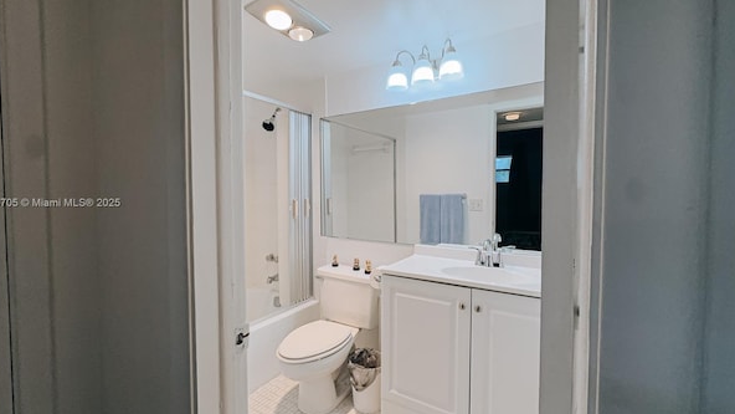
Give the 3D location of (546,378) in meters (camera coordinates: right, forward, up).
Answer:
(0.27, 0.48, -0.26)

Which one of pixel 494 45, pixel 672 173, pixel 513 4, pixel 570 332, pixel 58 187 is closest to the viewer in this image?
pixel 672 173

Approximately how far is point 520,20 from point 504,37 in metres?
0.12

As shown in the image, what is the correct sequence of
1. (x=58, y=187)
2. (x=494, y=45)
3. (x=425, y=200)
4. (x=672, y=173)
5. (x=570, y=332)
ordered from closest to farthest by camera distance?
1. (x=672, y=173)
2. (x=570, y=332)
3. (x=58, y=187)
4. (x=494, y=45)
5. (x=425, y=200)

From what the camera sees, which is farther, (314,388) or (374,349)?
(374,349)

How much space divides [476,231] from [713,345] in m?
1.54

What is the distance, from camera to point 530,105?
1.70 m

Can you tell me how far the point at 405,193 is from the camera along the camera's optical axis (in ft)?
6.99

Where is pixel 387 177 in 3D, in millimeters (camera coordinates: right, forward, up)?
(143, 2200, 214)

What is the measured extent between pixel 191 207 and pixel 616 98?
0.76 metres

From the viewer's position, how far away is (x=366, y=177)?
2290 mm

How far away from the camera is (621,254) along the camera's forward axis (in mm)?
398

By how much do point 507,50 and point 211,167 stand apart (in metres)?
1.70

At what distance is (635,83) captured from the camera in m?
0.38

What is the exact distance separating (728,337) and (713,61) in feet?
1.01

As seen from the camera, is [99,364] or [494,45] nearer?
[99,364]

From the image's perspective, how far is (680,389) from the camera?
1.23 feet

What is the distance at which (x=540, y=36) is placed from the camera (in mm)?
1608

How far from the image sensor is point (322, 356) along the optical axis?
169cm

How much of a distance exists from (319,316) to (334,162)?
123 centimetres

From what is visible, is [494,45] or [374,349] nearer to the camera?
[494,45]

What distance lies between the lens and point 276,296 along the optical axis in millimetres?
2457

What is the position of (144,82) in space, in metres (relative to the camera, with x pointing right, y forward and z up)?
(-0.50, 0.67, 0.28)
